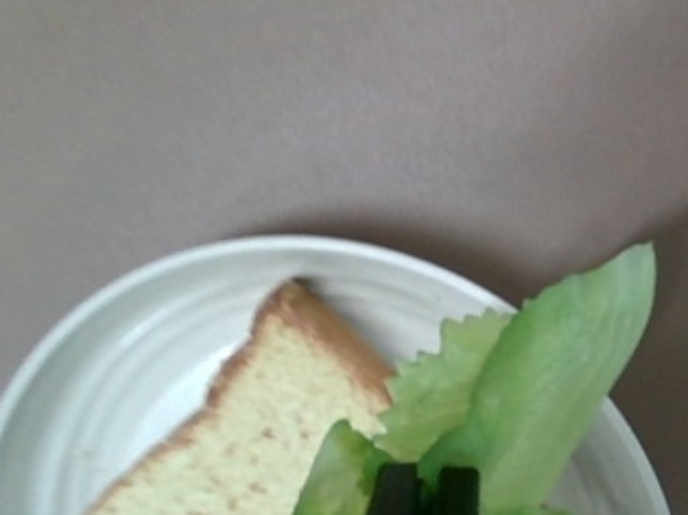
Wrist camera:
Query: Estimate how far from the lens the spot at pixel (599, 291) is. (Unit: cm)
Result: 17.2 cm
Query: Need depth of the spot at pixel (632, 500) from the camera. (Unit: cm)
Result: 21.0 cm
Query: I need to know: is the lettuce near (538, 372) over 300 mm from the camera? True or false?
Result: false
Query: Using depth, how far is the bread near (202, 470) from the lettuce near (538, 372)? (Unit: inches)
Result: 4.5 in
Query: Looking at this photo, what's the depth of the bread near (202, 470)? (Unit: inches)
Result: 9.5 in
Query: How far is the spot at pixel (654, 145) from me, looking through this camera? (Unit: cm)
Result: 21.3 cm
